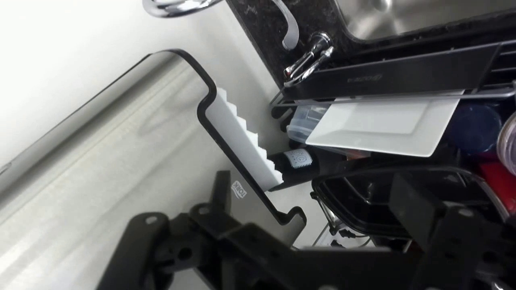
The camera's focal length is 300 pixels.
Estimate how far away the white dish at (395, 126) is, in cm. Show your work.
True size ≈ 18.2 cm
Opposite edges: (314, 128), (445, 127)
Apparent size = √((445 - 314)² + (128 - 127)²) = 131 px
Depth = focal length × true size / apparent size = 300 × 18.2 / 131 = 41.7 cm
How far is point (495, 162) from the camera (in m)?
0.34
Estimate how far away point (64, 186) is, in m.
0.27
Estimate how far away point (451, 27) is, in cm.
44.4
